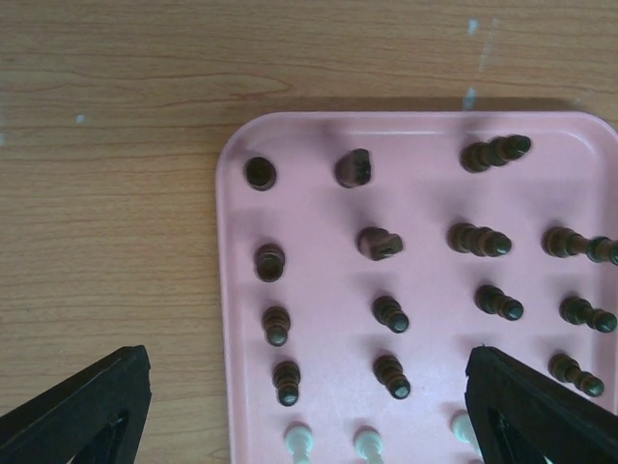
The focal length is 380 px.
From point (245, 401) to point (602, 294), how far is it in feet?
0.701

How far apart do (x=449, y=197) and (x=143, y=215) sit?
0.543ft

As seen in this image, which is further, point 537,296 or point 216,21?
point 537,296

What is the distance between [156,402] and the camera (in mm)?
208

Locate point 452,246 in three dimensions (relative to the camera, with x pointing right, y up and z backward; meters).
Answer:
(0.081, -0.007, -0.208)

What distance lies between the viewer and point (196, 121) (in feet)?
0.645

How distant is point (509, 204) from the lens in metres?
0.211

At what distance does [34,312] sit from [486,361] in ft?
0.712

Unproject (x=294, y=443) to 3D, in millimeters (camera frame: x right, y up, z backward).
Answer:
(-6, -115, -206)

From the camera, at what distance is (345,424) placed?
215 mm

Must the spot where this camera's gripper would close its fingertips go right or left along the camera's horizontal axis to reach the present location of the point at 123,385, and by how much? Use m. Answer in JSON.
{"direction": "left", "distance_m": 0.042}

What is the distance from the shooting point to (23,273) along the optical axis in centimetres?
19.6

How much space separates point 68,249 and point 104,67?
3.78 inches

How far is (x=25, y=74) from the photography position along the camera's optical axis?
188 millimetres

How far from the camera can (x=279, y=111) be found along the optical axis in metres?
0.199

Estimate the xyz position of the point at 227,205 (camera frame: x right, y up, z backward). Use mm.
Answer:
(-40, 15, -196)

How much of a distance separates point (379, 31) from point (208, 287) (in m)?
0.165

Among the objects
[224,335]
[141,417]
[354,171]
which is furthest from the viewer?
[224,335]

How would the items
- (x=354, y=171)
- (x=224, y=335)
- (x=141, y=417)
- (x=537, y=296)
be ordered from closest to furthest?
1. (x=141, y=417)
2. (x=354, y=171)
3. (x=224, y=335)
4. (x=537, y=296)

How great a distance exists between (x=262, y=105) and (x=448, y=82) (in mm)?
102

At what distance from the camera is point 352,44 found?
7.84 inches

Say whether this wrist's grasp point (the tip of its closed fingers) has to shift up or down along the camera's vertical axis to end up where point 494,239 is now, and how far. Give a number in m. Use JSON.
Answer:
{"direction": "up", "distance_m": 0.032}

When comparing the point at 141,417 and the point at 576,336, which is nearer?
the point at 141,417

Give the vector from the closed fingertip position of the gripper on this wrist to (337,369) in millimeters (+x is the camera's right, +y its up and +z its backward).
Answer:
(17, -42, -116)

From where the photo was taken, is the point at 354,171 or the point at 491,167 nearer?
the point at 354,171

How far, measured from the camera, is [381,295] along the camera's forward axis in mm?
210

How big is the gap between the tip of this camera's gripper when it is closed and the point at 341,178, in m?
0.114
